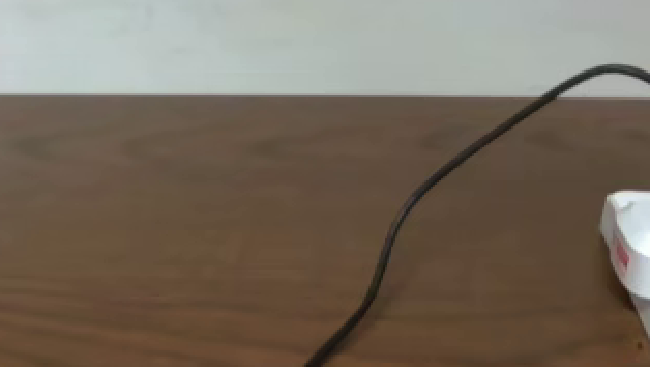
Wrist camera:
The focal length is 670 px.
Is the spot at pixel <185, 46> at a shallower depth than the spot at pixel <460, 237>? No
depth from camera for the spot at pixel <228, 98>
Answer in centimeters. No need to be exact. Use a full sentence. The scene depth at the spot at pixel <228, 98> is 62 cm.
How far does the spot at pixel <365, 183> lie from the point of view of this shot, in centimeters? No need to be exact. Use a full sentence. The scene depth at the spot at pixel <365, 183> is 48 cm.
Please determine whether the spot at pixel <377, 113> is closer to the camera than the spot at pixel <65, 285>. No
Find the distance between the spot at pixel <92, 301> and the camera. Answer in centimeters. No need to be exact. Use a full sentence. In camera coordinates, the spot at pixel <92, 301> has a depth of 38 cm.
